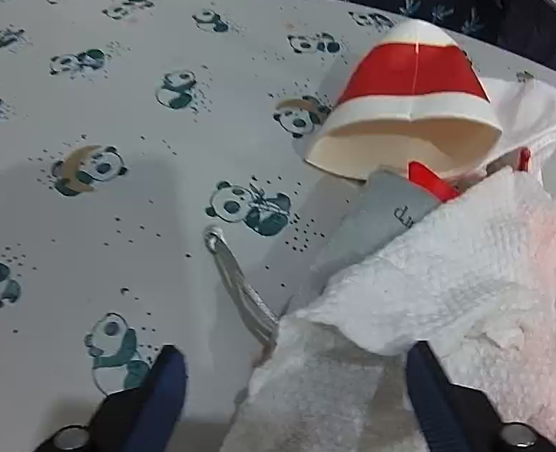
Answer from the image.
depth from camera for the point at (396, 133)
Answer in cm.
17.6 cm
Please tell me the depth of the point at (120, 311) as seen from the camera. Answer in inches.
6.1 in
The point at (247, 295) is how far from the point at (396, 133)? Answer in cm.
9.0 cm
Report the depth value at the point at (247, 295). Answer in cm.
16.7 cm
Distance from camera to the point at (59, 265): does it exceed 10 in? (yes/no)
no
